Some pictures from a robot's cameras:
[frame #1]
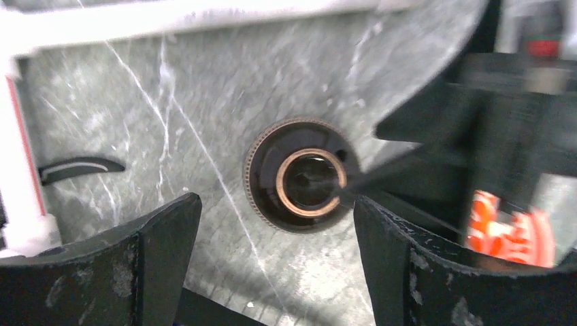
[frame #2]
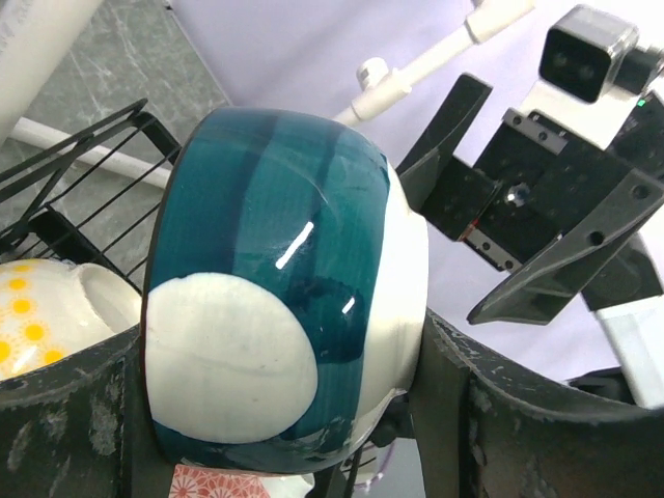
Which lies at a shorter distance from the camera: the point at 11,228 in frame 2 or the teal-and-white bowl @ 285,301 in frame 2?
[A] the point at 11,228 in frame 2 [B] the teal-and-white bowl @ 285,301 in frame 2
[B]
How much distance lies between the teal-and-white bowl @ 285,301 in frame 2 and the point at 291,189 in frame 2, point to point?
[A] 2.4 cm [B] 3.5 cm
[A]
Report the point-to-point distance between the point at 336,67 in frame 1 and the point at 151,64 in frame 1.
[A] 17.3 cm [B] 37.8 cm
[A]
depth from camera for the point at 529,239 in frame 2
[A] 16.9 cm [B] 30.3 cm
[B]
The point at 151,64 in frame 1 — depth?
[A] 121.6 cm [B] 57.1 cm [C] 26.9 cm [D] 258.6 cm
[C]
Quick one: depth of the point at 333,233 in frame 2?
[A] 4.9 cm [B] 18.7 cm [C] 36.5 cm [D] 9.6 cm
[D]
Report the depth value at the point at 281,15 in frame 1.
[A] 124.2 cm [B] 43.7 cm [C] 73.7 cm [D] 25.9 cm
[D]
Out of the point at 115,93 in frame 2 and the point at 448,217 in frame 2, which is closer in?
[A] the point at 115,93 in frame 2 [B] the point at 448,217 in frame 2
[B]
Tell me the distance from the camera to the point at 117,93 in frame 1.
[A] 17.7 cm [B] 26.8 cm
[B]
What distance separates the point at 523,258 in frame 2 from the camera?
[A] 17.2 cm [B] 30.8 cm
[B]
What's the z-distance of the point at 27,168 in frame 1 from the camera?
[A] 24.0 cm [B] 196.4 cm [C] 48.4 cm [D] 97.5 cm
[A]
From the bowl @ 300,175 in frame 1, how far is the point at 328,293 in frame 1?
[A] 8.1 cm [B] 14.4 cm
[B]
